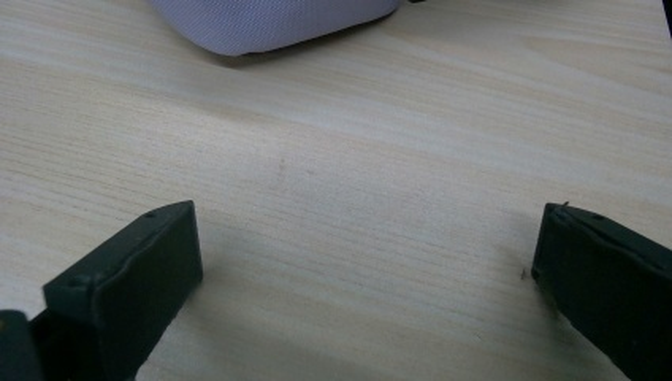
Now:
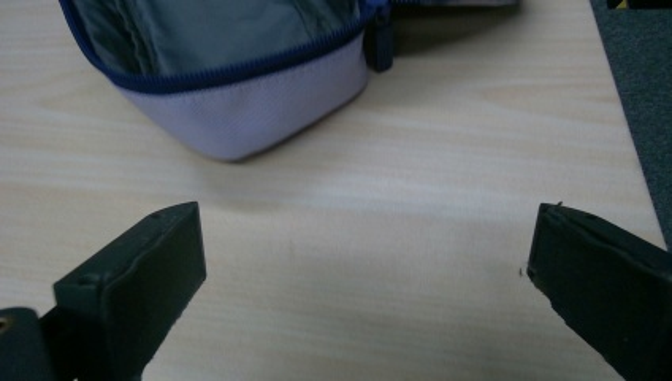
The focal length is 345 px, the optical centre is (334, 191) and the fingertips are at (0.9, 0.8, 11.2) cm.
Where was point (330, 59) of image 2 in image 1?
out of view
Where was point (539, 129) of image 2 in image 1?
[586, 88]
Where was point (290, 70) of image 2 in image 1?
out of view
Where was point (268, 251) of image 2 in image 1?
[253, 166]
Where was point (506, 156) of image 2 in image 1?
[545, 109]
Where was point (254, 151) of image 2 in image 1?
[254, 52]
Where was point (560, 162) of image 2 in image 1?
[605, 126]
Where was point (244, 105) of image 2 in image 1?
out of view
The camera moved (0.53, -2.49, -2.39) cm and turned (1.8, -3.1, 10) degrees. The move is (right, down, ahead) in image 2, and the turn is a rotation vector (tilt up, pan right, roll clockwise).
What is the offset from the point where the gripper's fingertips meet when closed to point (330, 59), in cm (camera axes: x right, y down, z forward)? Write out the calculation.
Same point in image 1: out of view, so can't triangulate
Estimated depth ≈ 14.1 cm
Right of the camera = (x - centre x) * depth / focal length = (330 - 334) * 14.1 / 345 = -0.2 cm
Down from the camera = (y - centre y) * depth / focal length = (59 - 191) * 14.1 / 345 = -5.4 cm
Offset = (right, down, depth) - fingertips = (-0.2, -5.4, 14.1) - (0.9, 0.8, 11.2) = (-1.1, -6.2, 2.9) cm
If I closed now, would that point be between the fingertips? no
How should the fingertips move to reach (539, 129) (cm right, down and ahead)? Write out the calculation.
Same point in image 1: (586, 88)
Lens distortion: small
With the camera's turn undone = (586, 88) rotated by (-1.8, 3.1, -10) degrees = (591, 51)
Disparity in y = 51 - 129 = -78 px
Pixels from centre = 51 - 191 = -140 px
Depth = (focal length * move down - pixels from centre * move ahead) / disparity = (345 * (-2.49) - (-140) * (-2.39)) / (-78) = (-859.05 - 334.6) / (-78) = -1193.65 / (-78) = 15.3 cm
Right of the camera = (x - centre x) * depth / focal length = (539 - 334) * 15.3 / 345 = 9.1 cm
Down from the camera = (y - centre y) * depth / focal length = (129 - 191) * 15.3 / 345 = -2.7 cm
Offset = (right, down, depth) - fingertips = (9.1, -2.7, 15.3) - (0.9, 0.8, 11.2) = (8.2, -3.5, 4.1) cm
If I closed now, would that point be between the fingertips? no
